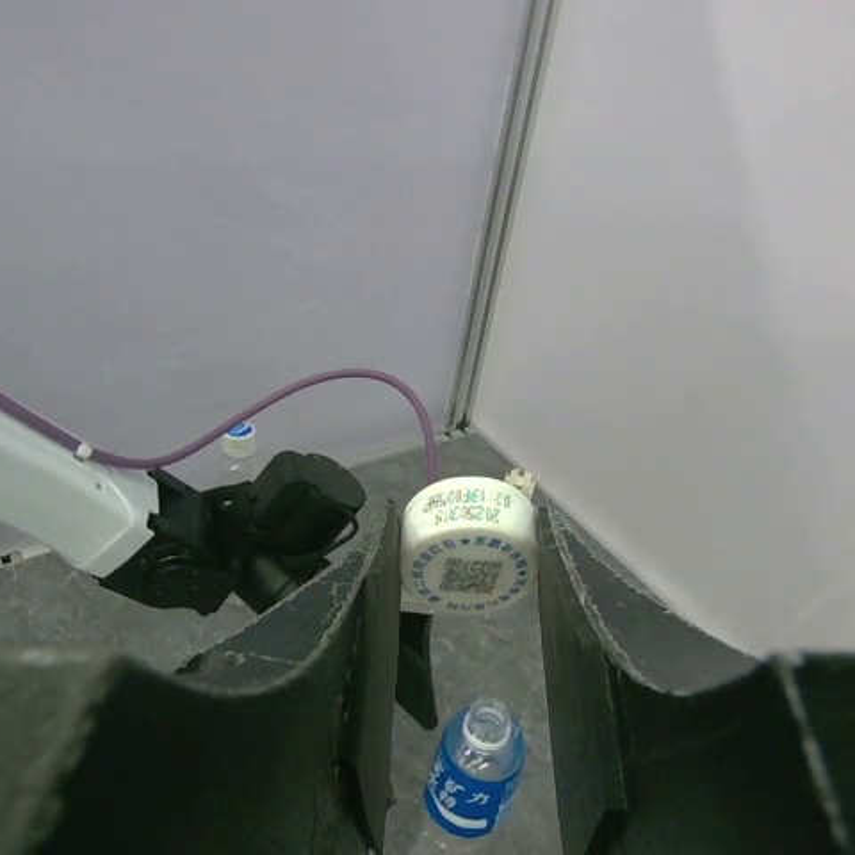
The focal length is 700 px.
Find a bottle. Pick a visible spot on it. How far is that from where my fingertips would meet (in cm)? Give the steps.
Where the fingertips would meet: at (472, 526), depth ≈ 14.9 cm
Bottle: at (474, 779), depth ≈ 46.0 cm
Forward = object depth − fingertip depth = 46.0 − 14.9 = 31.1 cm
Right of the fingertips ≈ -0.2 cm
Down from the fingertips ≈ 21.2 cm
Distance = √(forward² + right² + down²) = √(31.1² + (-0.2)² + 21.2²) = 37.6 cm
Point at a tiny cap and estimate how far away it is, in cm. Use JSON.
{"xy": [241, 440], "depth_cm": 64.9}
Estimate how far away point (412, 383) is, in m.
1.087
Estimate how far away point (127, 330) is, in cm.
75.7
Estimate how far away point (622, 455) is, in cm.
91.5
